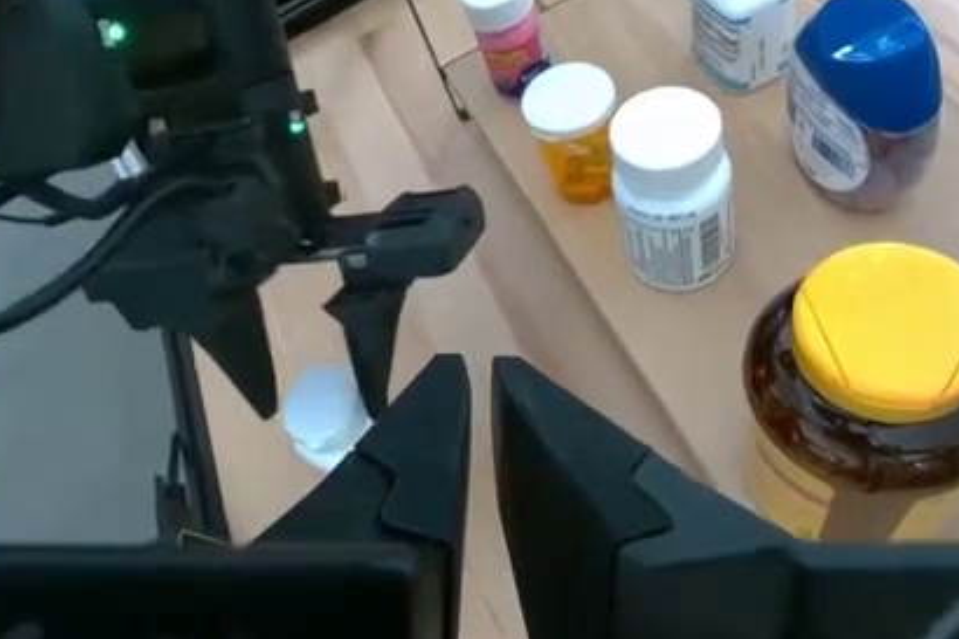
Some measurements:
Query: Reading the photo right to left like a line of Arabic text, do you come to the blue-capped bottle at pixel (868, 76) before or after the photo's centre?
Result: before
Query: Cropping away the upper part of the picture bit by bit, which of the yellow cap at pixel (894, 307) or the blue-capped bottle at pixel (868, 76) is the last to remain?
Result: the yellow cap
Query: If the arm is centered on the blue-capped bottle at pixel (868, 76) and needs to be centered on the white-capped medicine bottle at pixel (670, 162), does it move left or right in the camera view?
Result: left
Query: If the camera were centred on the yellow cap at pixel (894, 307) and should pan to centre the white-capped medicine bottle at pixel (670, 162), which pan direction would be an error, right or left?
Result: right
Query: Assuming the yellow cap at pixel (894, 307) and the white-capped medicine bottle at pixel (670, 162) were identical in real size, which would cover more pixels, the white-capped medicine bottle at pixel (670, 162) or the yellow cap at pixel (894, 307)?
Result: the yellow cap
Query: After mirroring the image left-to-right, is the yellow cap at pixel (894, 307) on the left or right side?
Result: left
